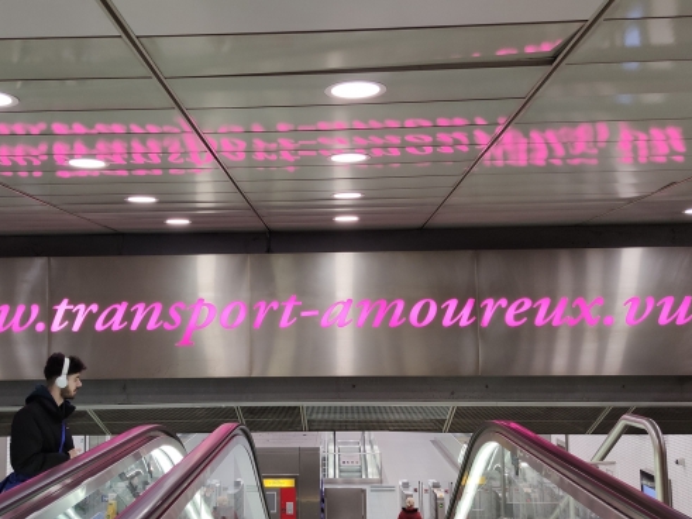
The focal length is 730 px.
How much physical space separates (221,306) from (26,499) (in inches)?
155

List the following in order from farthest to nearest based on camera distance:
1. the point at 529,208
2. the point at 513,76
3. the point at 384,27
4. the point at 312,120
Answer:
the point at 529,208 → the point at 312,120 → the point at 513,76 → the point at 384,27

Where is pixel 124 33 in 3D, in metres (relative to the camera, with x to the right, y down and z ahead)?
(-0.60, -0.61, 1.93)

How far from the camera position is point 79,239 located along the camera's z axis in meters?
6.50

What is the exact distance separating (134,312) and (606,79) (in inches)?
184

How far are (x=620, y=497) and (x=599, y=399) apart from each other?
450 centimetres

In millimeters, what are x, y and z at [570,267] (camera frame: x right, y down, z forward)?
(1864, 65, 6270)

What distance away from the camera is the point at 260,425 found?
22.6 ft

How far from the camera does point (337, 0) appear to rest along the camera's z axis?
1.80 meters

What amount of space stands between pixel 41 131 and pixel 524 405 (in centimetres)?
486

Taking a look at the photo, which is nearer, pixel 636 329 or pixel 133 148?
pixel 133 148

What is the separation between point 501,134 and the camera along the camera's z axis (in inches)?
127

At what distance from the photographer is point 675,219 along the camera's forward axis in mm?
6301

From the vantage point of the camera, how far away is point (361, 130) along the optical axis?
3.05 m

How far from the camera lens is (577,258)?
627 centimetres

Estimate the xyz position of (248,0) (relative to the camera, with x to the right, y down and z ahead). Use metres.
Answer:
(-0.24, -0.64, 1.78)

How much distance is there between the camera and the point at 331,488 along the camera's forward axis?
11.6 meters

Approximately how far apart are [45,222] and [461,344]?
140 inches

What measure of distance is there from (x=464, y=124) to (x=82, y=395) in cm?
473

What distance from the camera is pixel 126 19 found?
1840mm

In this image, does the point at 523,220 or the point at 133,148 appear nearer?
the point at 133,148

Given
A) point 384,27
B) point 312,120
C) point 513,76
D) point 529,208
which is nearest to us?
point 384,27

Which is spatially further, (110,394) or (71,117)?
(110,394)
